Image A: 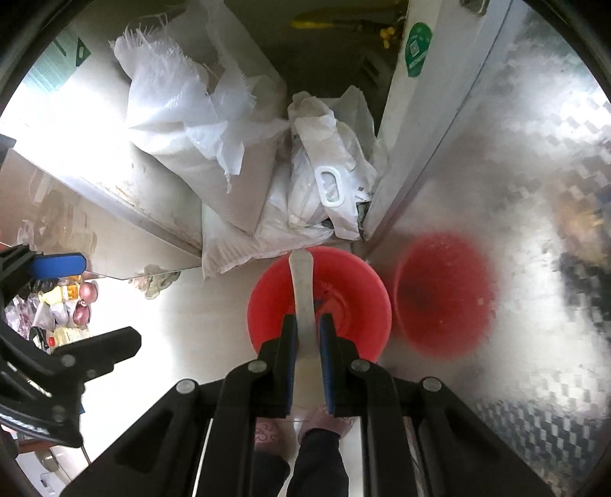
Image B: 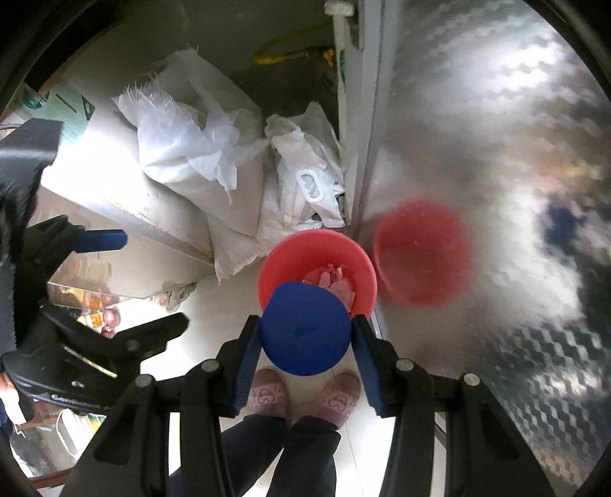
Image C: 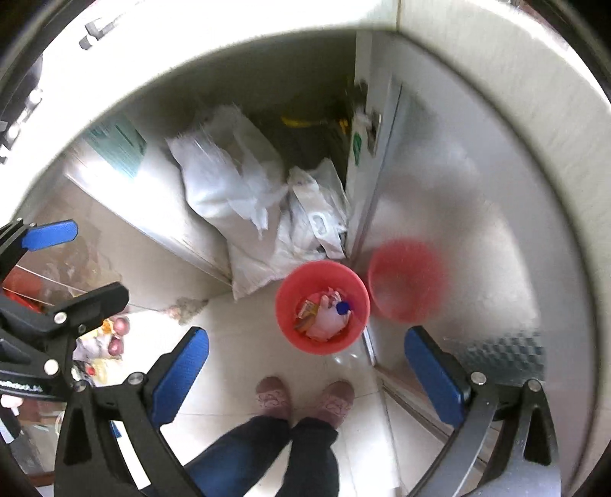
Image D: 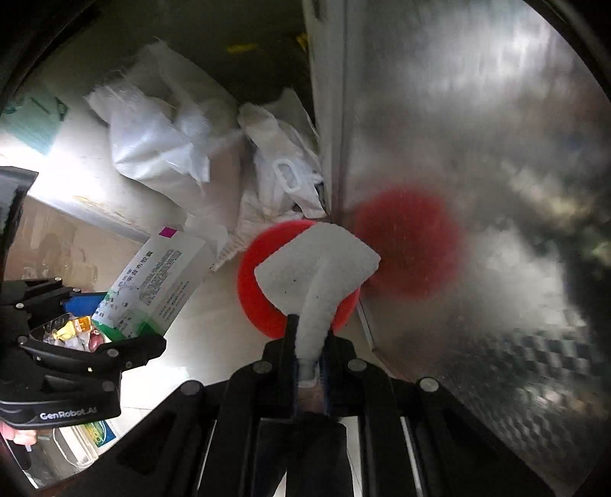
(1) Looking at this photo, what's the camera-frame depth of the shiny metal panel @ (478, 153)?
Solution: 6.5 centimeters
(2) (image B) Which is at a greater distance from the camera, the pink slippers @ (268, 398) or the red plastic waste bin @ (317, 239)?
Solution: the pink slippers
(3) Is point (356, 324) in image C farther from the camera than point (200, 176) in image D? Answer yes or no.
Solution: yes
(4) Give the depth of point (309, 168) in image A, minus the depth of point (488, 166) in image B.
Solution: 28.2 centimeters
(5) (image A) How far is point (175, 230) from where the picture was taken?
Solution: 36.9 centimeters
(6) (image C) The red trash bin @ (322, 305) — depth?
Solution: 71.4 centimeters
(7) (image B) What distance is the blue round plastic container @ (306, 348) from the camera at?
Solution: 10.0 centimeters
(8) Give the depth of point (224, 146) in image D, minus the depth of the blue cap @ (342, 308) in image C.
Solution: -38.6 centimeters
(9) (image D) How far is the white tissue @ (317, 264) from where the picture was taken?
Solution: 11.0 centimeters
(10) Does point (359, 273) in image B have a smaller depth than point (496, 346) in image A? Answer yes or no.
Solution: no
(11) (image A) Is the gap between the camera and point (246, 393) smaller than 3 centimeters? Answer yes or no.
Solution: no
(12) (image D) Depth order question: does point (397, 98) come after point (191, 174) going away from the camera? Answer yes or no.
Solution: no
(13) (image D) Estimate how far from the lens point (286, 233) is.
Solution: 43.3 centimeters
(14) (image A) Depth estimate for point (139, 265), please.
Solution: 46.9 centimeters
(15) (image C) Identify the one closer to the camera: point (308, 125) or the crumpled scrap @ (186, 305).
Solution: point (308, 125)
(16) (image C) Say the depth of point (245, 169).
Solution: 38.9 centimeters
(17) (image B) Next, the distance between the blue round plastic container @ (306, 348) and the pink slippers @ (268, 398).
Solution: 58.1 centimeters
